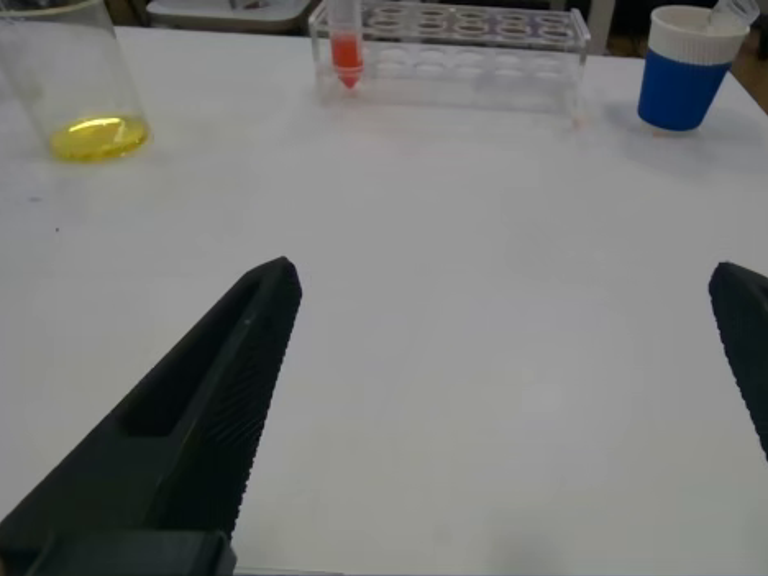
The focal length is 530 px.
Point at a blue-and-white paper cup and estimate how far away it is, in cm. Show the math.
Position in the image: (693, 43)
Edges: (644, 63), (724, 74)
Size in the image = √((724 − 644)² + (74 − 63)²) = 81 px
Physical size ≈ 6.5 cm
Distance from the camera = focal length × physical size / size in the image = 530 × 6.5 / 81 = 42.5 cm
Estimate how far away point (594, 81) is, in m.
0.566
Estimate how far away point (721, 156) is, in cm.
45.8
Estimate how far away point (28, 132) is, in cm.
43.8
